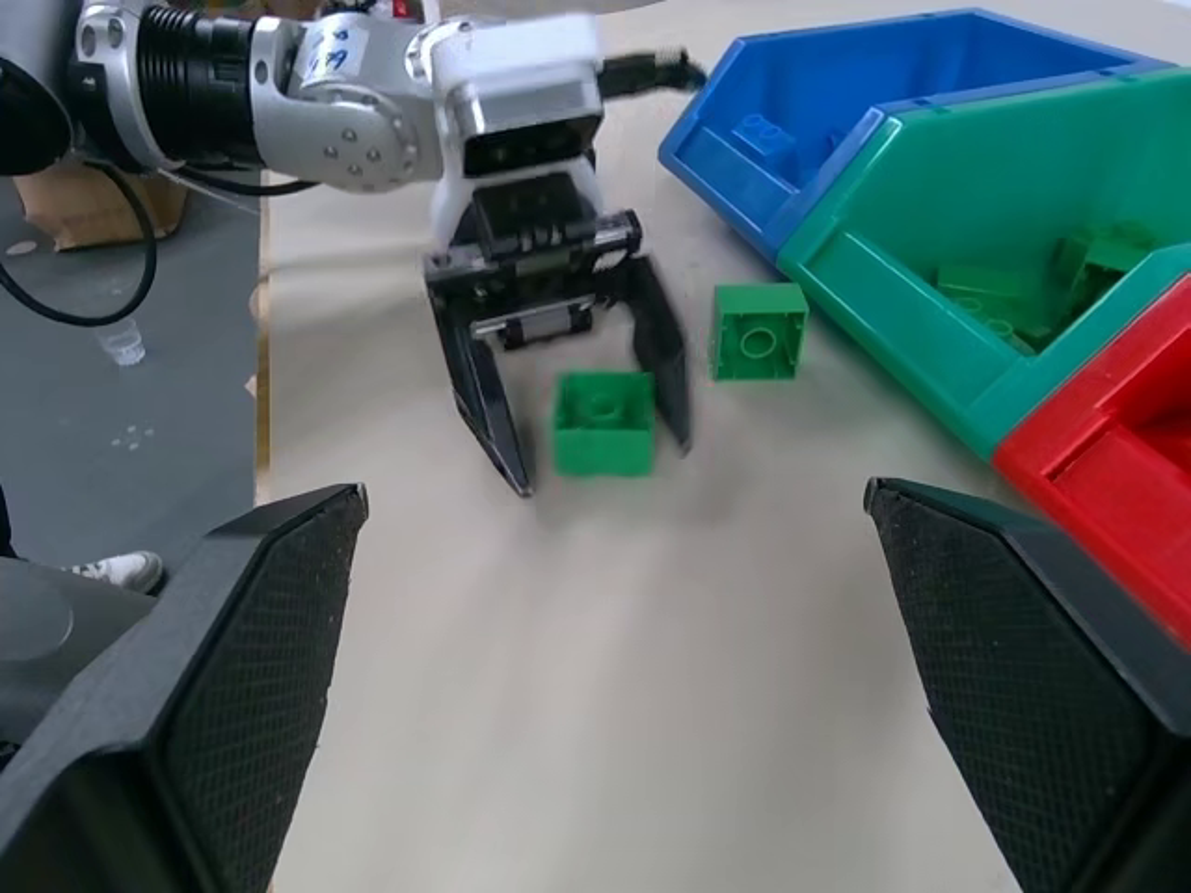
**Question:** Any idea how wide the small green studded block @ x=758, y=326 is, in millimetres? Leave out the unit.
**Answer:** 34

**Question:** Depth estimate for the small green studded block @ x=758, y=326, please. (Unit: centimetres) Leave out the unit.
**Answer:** 27.2

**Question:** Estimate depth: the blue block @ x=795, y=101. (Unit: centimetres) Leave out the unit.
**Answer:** 37.9

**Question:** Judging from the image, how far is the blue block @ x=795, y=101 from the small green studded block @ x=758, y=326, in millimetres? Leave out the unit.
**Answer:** 177

